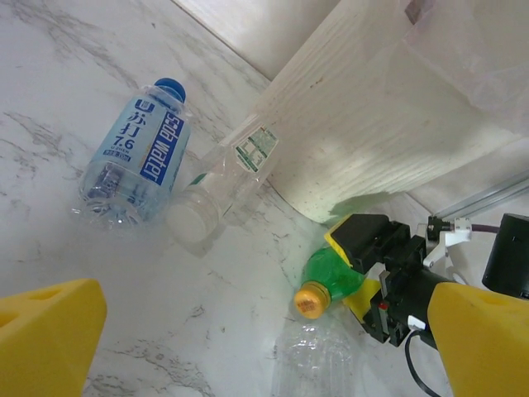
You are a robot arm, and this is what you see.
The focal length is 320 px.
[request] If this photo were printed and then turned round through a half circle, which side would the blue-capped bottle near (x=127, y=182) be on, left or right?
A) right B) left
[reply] A)
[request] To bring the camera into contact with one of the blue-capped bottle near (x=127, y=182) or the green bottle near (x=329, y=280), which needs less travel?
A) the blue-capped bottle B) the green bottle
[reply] A)
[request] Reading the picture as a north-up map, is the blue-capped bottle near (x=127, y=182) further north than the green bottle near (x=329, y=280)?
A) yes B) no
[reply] A)
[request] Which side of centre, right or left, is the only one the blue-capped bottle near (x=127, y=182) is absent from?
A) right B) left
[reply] A)
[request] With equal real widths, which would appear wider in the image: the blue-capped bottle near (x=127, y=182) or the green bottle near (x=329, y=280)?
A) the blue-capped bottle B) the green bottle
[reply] A)
